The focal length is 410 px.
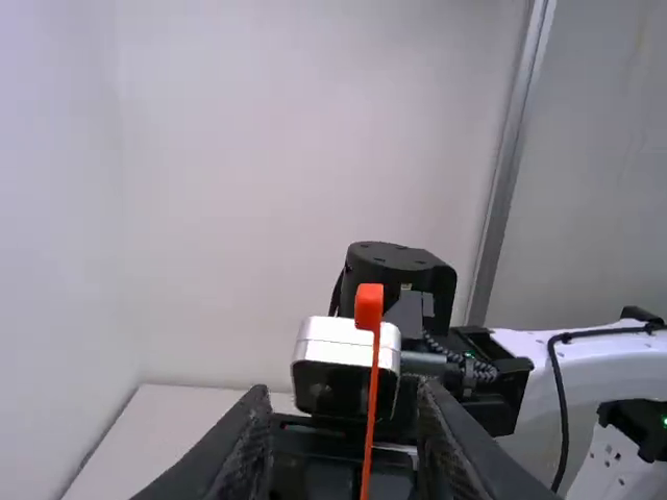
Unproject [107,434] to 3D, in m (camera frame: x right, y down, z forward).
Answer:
(-0.484, 0.374, 0.831)

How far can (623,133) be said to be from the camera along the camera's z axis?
0.83 m

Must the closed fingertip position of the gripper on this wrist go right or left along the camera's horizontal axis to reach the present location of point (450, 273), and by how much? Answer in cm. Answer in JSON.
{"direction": "right", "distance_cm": 7.0}

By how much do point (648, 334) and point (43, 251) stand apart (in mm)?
789

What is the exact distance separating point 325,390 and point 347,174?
0.74 meters

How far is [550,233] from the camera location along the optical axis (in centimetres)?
90.2

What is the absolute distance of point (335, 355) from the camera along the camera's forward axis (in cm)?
15.3

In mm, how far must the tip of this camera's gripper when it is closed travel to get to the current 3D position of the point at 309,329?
67

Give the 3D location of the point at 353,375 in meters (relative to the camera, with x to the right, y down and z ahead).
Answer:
(0.004, 0.046, 0.155)

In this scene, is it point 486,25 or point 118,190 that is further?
point 118,190

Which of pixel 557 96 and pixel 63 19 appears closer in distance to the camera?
pixel 63 19

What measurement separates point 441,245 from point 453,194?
0.12 metres

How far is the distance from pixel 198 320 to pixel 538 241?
0.80 meters

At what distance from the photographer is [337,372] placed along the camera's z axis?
155 mm

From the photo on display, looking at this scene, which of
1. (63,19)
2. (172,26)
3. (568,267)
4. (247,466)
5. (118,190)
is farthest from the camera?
(568,267)

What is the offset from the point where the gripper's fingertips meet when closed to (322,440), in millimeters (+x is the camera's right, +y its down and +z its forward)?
(-10, 53, 95)

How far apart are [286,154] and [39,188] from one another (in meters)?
0.43

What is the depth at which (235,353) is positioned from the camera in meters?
0.99

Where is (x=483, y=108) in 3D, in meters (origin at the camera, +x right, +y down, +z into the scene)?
(0.290, -0.299, 0.835)

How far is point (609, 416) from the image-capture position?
1.363ft

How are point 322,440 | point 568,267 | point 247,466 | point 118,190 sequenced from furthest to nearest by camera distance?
point 568,267 > point 118,190 > point 322,440 > point 247,466

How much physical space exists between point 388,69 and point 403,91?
52 mm

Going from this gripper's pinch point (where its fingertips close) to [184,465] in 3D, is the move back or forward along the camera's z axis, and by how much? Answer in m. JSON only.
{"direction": "back", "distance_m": 0.035}

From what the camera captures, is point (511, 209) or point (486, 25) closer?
point (486, 25)

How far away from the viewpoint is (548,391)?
312 millimetres

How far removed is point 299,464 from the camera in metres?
0.18

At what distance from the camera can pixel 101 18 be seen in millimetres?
733
